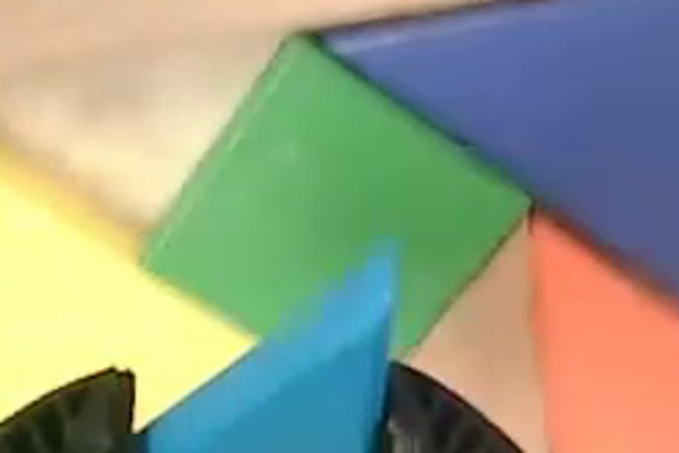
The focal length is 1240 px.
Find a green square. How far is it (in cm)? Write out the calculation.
Pixel: (324, 169)
Endpoints: (213, 143), (446, 306)
Apparent span = sqrt((446 - 213)^2 + (306 - 143)^2) = 284 px
Real span: about 3.6 cm
Distance = focal length * real span / apparent span = 1240 * 3.6 / 284 = 15.7 cm
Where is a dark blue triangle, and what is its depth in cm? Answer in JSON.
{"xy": [600, 95], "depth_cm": 14.9}
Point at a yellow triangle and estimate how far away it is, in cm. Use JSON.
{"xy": [53, 302], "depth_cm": 16.0}
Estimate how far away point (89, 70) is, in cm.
15.4
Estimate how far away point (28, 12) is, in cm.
14.7
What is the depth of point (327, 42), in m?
0.15
